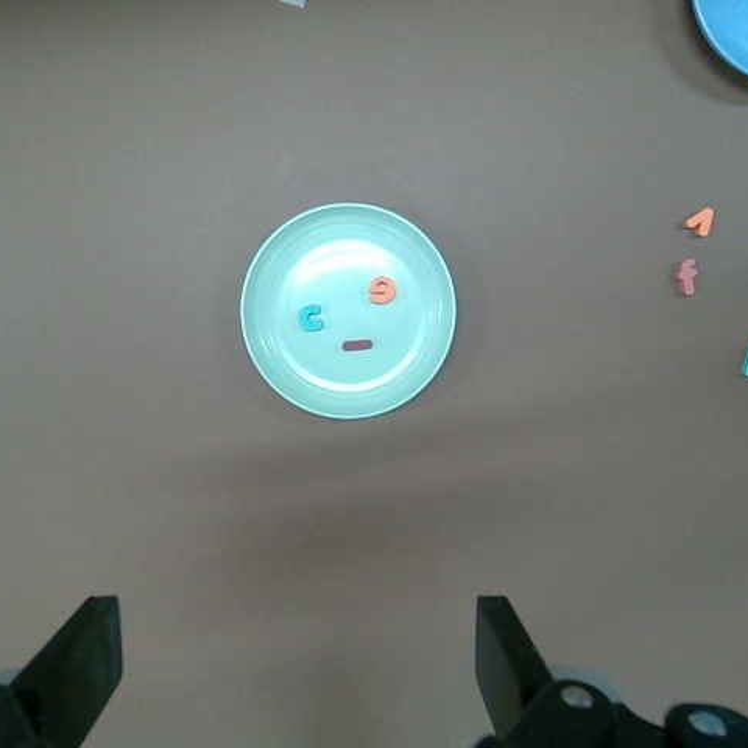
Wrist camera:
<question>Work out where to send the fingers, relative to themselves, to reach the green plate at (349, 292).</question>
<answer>right: 20 millimetres, up: 110 millimetres, forward: 419 millimetres</answer>
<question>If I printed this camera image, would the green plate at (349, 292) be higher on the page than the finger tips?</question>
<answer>yes</answer>
